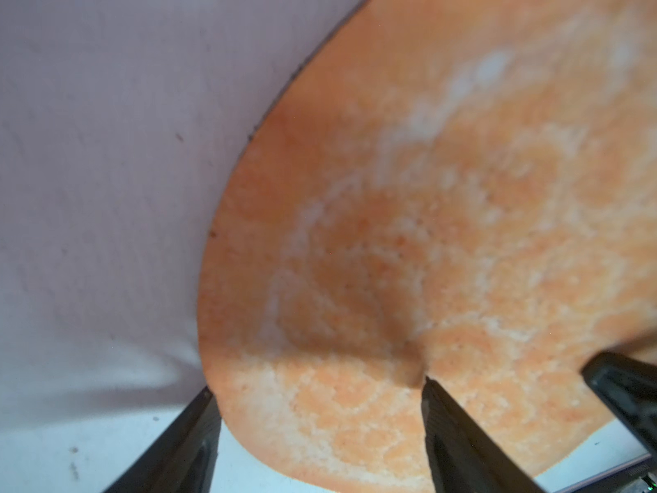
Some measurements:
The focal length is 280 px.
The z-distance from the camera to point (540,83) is 0.058 m.
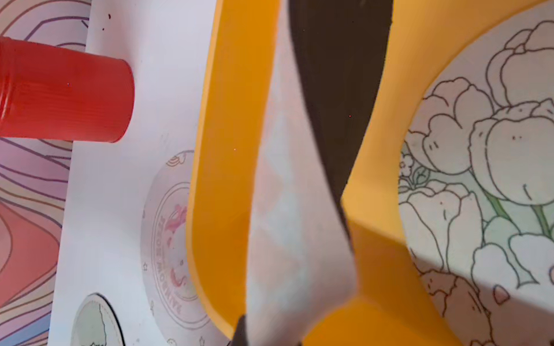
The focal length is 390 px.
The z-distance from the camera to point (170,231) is 0.423 m.
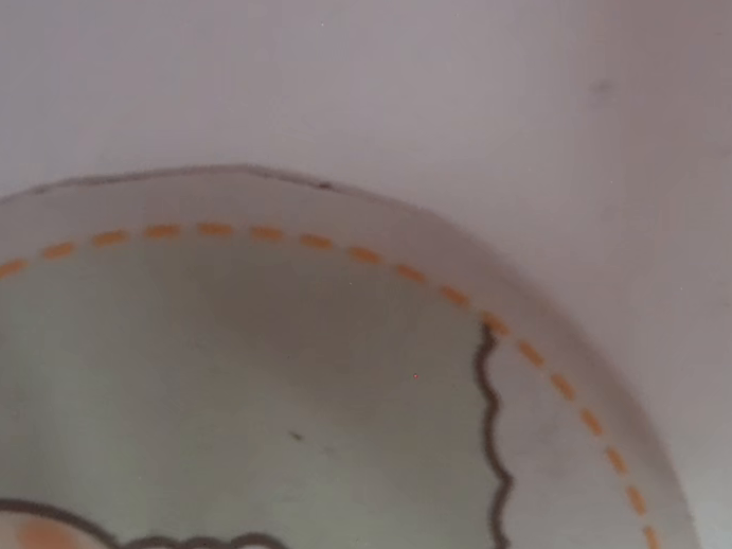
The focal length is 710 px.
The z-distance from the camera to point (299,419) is 0.116 m.
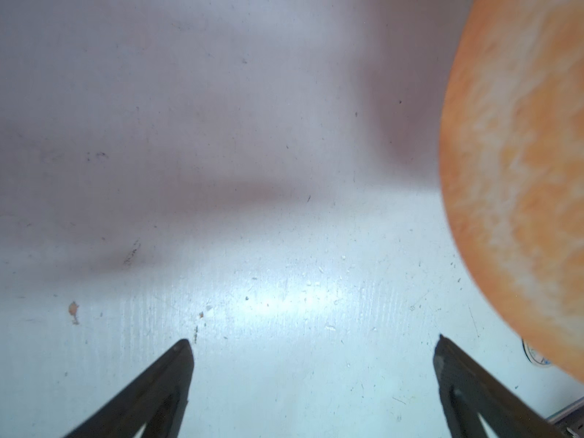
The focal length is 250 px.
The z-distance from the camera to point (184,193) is 0.128 m.
